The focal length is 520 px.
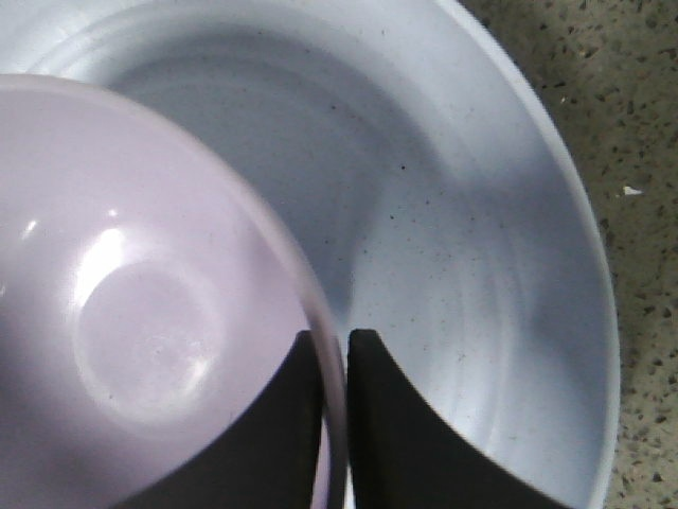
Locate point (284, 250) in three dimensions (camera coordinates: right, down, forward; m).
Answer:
(-0.011, 0.002, 0.106)

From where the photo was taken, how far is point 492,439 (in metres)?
0.128

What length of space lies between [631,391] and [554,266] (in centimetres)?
4.4

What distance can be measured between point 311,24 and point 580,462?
121 mm

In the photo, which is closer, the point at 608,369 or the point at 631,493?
the point at 608,369

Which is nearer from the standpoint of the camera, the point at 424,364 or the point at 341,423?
the point at 341,423

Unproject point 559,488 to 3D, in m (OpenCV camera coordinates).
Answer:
(0.048, 0.054, 0.114)

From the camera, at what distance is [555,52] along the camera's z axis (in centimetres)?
13.5

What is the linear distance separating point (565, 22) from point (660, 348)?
0.278 ft

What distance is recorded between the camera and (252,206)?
0.131m

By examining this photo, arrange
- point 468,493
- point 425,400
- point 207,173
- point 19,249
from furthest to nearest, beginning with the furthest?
1. point 19,249
2. point 207,173
3. point 425,400
4. point 468,493

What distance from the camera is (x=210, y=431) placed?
7.6cm

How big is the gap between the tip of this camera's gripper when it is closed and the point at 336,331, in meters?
0.024

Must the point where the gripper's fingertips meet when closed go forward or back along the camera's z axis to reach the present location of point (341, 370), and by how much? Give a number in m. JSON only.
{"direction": "back", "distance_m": 0.026}

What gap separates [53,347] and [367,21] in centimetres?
12.7

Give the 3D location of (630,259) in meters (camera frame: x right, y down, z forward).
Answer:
(0.072, 0.005, 0.131)

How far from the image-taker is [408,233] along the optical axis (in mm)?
137

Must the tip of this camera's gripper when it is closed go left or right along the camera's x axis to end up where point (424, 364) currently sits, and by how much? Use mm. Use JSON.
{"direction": "right", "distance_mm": 22}

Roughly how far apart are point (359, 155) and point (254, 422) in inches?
3.18

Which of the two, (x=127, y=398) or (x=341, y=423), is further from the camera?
(x=127, y=398)

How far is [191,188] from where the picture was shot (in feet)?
0.438

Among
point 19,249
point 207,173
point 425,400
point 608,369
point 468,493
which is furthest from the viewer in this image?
point 19,249

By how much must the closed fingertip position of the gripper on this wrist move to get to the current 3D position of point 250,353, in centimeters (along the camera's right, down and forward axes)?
(-2.4, 0.1, 2.1)

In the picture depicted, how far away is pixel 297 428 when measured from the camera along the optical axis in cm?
8.1

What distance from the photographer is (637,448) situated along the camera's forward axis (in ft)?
0.431

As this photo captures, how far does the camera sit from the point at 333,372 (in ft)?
0.306

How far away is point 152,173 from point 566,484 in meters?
0.120
